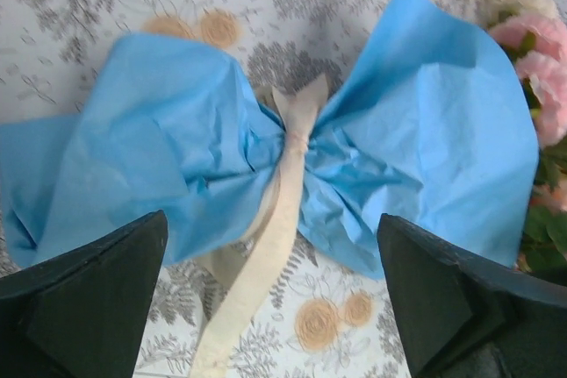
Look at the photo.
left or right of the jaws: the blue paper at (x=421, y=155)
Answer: Right
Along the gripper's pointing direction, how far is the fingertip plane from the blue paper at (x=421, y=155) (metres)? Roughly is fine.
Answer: 0.09 metres
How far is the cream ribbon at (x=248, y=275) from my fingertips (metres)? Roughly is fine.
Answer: 0.10 metres
